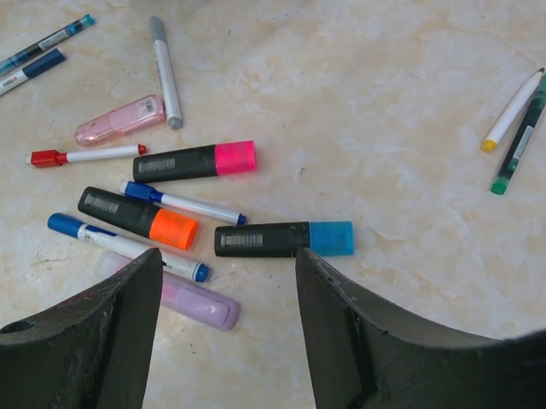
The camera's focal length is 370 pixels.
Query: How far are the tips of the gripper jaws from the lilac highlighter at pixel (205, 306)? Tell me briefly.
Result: 0.134 m, roughly.
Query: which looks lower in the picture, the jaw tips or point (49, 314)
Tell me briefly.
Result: Point (49, 314) is lower in the picture.
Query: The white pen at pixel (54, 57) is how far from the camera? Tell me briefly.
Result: About 0.362 m.
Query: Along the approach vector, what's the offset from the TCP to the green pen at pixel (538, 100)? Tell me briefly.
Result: 0.170 m more.
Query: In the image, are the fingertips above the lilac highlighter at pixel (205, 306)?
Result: Yes.
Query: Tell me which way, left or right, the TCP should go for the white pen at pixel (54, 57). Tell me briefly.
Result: My answer: left.
